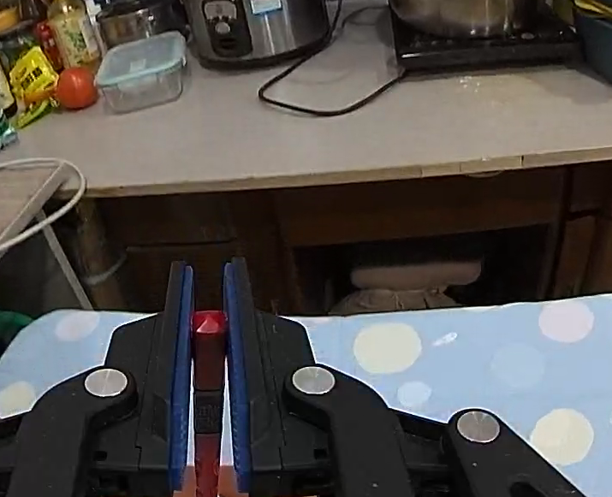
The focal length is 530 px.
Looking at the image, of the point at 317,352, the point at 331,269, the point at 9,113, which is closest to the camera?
the point at 317,352

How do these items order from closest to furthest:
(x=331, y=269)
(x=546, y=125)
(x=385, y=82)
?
(x=546, y=125), (x=385, y=82), (x=331, y=269)

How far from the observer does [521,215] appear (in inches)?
28.87

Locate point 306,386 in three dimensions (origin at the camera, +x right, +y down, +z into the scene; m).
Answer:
(0.001, 0.022, 0.084)

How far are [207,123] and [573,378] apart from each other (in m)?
0.565

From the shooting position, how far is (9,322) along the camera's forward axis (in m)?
0.706

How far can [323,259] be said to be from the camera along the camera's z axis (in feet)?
3.398

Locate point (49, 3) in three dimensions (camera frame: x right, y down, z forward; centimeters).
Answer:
(-51.8, -49.1, 90.6)

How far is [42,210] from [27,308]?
24.1 cm

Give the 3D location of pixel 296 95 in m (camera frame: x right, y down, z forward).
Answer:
(-0.011, -0.217, 0.736)

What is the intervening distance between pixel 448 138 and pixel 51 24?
2.600 feet

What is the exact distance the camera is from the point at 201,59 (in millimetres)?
920

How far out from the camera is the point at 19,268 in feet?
2.279

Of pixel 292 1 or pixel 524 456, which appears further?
pixel 292 1

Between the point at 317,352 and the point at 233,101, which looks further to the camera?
the point at 233,101

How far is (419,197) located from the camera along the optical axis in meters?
0.704

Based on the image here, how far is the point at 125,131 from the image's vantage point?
0.743 m

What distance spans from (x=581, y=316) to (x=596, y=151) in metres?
0.226

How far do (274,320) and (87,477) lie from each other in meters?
0.048

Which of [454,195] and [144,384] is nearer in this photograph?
[144,384]

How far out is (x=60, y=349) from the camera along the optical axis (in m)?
0.478

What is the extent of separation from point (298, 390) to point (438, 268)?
1053 millimetres

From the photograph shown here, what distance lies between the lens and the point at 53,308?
77.2cm
